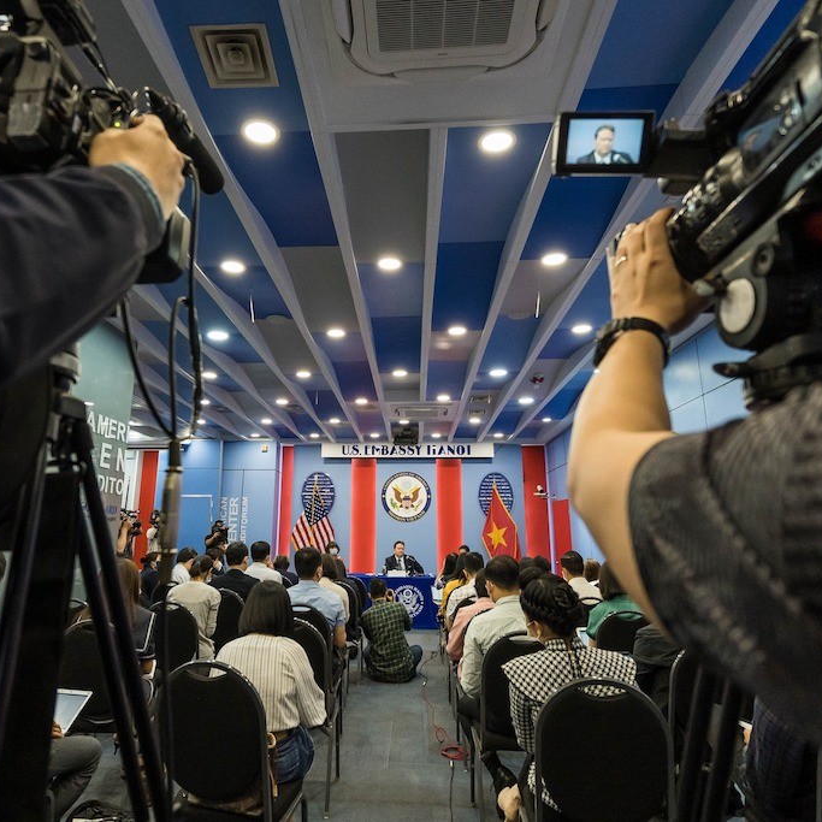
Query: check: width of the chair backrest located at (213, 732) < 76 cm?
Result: Yes
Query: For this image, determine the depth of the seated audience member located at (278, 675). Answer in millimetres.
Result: 2432 mm
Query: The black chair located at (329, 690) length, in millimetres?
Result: 931 mm
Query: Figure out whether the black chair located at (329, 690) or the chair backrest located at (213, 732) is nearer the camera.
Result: The chair backrest
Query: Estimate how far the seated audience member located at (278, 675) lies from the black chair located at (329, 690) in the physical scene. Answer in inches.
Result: 34 in
